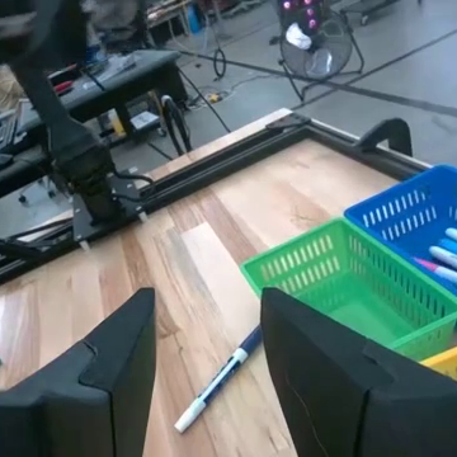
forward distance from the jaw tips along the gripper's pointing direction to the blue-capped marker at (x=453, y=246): 25.1 cm
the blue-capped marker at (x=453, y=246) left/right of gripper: Right
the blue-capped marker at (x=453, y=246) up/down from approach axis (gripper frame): Down: 9.1 cm
